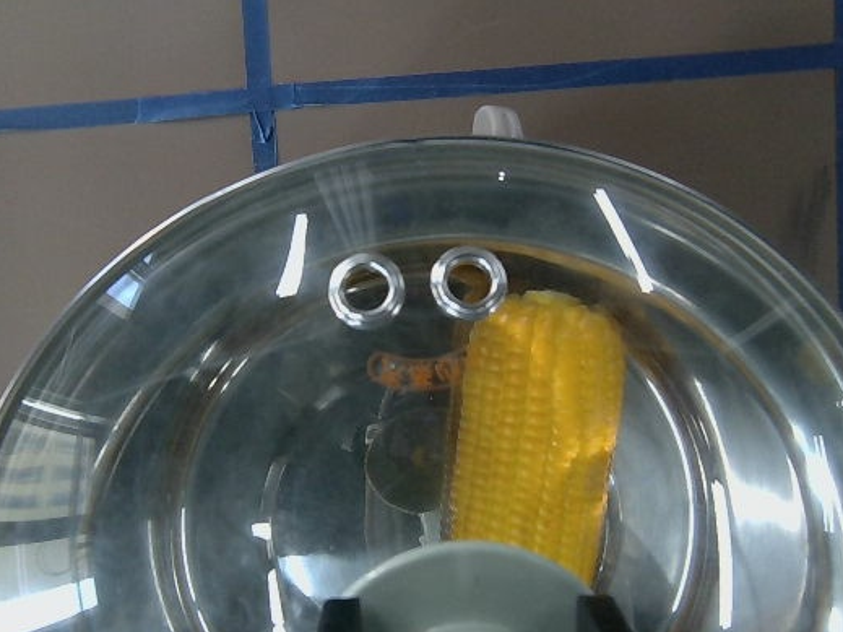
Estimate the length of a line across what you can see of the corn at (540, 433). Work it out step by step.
Real size ≈ 4.9 cm
Endpoints: (459, 421), (615, 444)
Apparent size = √((615 − 459)² + (444 − 421)²) = 158 px
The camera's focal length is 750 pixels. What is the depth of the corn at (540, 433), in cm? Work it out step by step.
Depth = focal length × real size / apparent size = 750 × 4.9 / 158 = 23.3 cm
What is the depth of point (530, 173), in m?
0.19
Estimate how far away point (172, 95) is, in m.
0.30
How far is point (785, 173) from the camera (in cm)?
31.1
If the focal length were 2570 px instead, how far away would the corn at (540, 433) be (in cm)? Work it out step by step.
Depth = focal length × real size / apparent size = 2570 × 4.9 / 158 = 79.7 cm
